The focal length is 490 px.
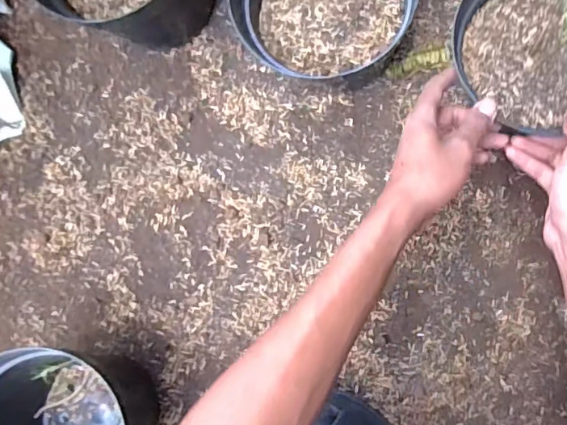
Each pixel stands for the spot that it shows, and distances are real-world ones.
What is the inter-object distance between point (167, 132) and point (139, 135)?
34mm

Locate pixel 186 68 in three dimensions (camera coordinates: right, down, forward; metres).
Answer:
(-0.109, -0.169, 0.589)

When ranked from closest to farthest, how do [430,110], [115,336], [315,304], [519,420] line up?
[315,304]
[430,110]
[519,420]
[115,336]

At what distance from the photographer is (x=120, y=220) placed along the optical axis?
23.32 inches

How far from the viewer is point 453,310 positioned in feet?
1.71

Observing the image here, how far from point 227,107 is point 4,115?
0.26 m

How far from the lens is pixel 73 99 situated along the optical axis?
617 mm

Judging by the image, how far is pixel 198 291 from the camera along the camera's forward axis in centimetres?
57.5

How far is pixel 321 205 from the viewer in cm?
55.4

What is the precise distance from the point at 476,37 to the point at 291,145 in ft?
0.75

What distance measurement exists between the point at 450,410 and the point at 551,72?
360 millimetres

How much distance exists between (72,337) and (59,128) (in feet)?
0.79

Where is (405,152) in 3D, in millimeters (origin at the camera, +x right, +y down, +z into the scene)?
(99, -48, 383)

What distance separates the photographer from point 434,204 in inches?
14.46

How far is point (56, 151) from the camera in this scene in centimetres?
61.7

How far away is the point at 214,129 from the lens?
0.58m

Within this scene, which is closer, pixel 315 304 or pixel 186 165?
pixel 315 304

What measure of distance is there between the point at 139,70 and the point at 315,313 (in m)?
0.41

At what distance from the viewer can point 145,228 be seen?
0.59 metres

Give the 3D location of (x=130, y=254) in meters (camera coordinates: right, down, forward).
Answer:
(-0.167, 0.046, 0.590)

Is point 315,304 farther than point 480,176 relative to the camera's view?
No

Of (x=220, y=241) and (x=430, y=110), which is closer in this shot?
(x=430, y=110)

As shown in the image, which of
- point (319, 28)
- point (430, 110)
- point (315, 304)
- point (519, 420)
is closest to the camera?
point (315, 304)
